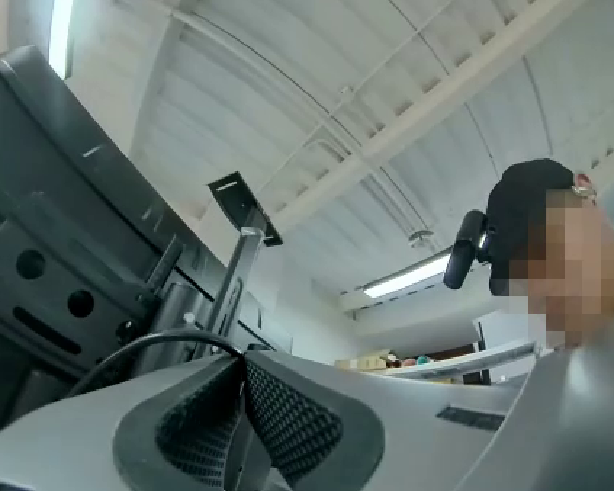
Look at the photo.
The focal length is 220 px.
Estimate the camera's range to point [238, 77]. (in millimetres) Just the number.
1196
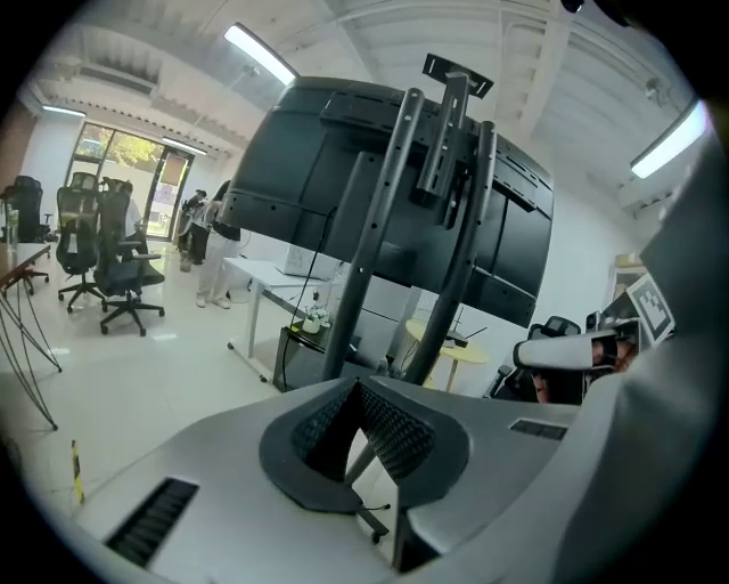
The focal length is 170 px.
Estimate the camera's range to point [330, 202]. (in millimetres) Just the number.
441
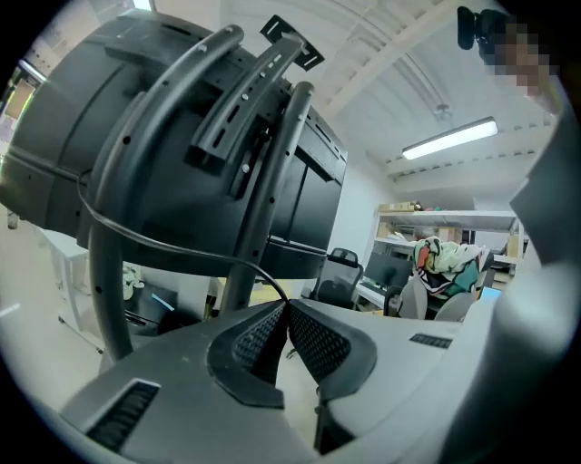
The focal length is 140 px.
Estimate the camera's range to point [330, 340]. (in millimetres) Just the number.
59
